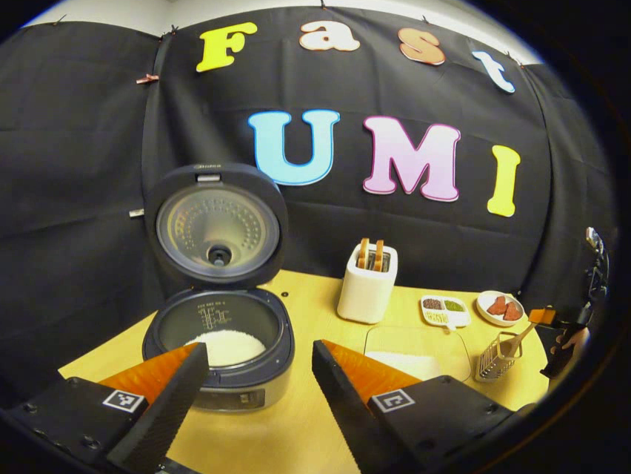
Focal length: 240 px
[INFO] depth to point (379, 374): 9.9 centimeters
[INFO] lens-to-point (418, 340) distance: 48.8 centimeters
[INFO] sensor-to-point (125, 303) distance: 74.2 centimeters
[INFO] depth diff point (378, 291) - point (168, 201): 22.7 centimeters
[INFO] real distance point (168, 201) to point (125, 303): 84.3 centimeters
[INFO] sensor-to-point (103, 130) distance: 55.0 centimeters
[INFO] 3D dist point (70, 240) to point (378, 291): 99.2 centimeters
